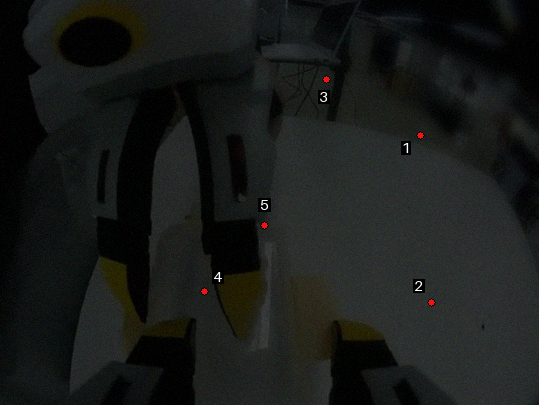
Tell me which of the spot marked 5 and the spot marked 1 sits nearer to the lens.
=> spot marked 5
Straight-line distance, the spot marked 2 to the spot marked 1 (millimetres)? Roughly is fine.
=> 3349
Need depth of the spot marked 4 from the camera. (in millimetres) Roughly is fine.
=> 201
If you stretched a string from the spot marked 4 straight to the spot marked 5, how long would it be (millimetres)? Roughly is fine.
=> 110
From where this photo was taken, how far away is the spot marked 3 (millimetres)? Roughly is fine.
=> 3474
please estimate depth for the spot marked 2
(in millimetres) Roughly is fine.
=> 197
